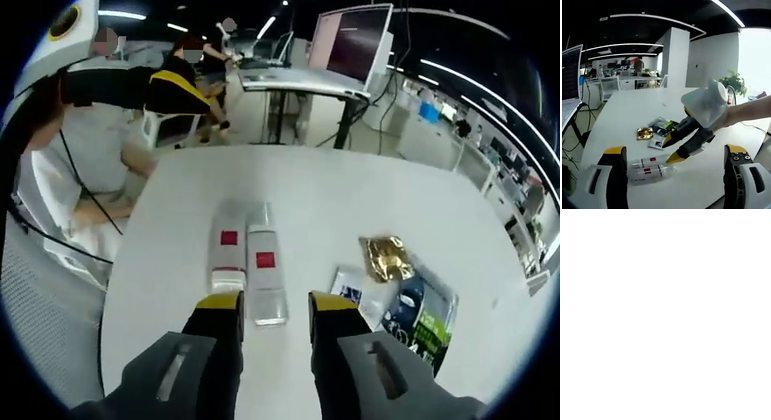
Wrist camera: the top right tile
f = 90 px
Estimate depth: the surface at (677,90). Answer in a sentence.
The range from the camera to the surface at (677,90) is 3.7 ft.
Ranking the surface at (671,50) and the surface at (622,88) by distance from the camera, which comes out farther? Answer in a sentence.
Of the surface at (671,50) and the surface at (622,88), the one farther from the camera is the surface at (671,50).
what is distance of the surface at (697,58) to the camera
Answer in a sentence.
Seen from the camera, the surface at (697,58) lies at a depth of 10.6 ft.
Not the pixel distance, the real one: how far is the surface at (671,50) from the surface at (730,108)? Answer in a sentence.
The Euclidean distance from the surface at (671,50) to the surface at (730,108) measures 9.8 ft.
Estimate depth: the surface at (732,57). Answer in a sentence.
The camera is separated from the surface at (732,57) by 6.3 ft.
